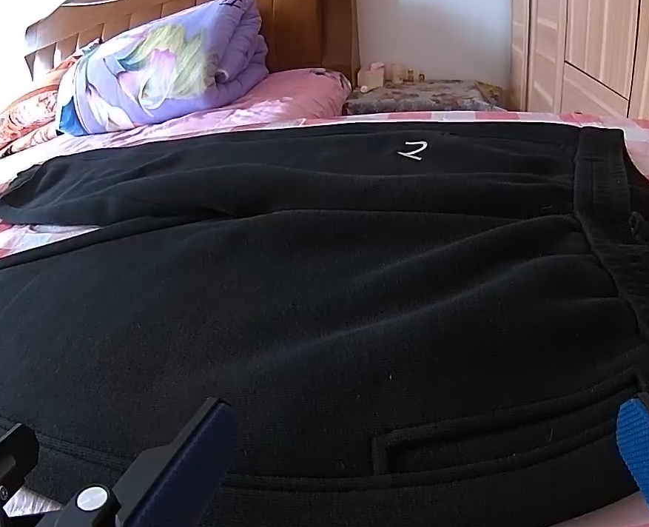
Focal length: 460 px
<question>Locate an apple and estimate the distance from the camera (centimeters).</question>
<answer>I can't spot any apple.</answer>
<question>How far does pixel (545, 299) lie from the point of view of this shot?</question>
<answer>20.9 cm</answer>
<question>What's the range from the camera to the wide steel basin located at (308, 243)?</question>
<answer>I can't find the wide steel basin in this picture.</answer>
